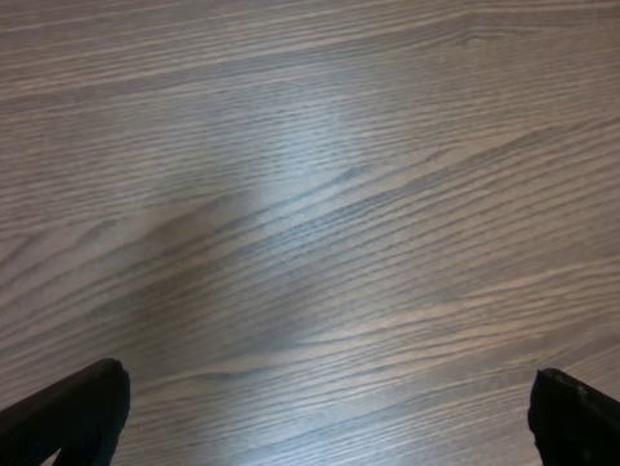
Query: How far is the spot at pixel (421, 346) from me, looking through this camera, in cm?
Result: The spot at pixel (421, 346) sits about 34 centimeters away.
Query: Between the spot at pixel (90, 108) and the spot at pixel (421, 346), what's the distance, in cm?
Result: Looks like 30 centimeters.
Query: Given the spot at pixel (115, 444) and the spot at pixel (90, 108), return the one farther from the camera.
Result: I'd go with the spot at pixel (90, 108).
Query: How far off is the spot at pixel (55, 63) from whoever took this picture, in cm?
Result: That's 29 centimeters.
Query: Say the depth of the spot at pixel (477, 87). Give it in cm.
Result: 34 centimeters from the camera.
